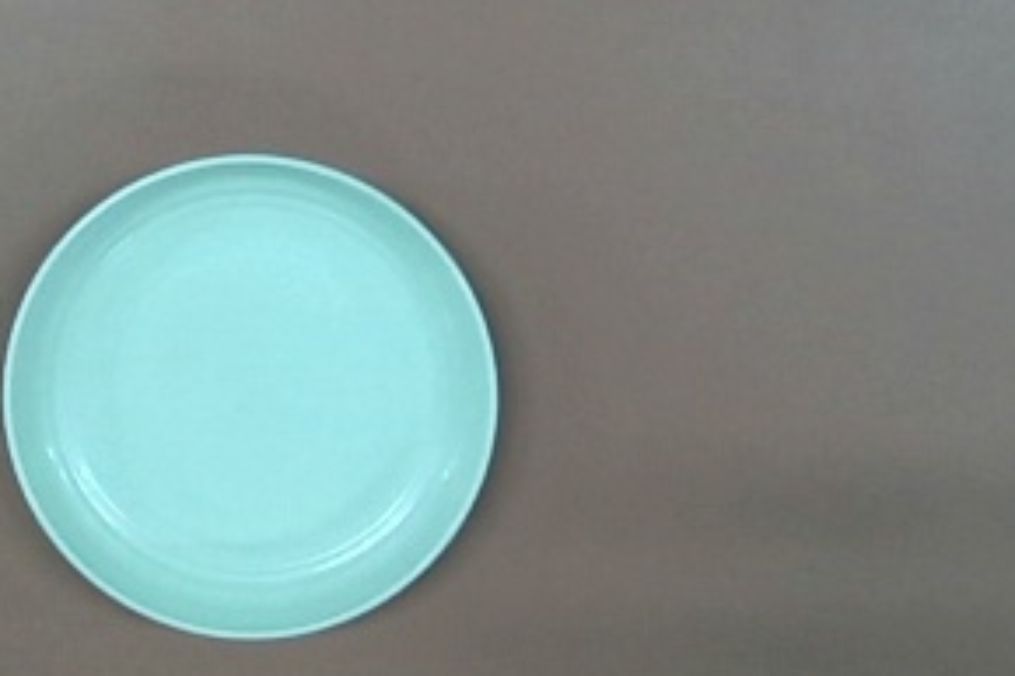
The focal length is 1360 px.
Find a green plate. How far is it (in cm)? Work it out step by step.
Pixel: (246, 373)
Edges: (5, 395), (495, 395)
Apparent size = 495 - 5 = 490 px
Actual size ≈ 19.7 cm
Depth = focal length × actual size / apparent size = 1360 × 19.7 / 490 = 54.7 cm
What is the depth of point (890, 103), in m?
0.56
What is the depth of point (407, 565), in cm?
55.8
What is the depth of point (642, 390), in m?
0.57
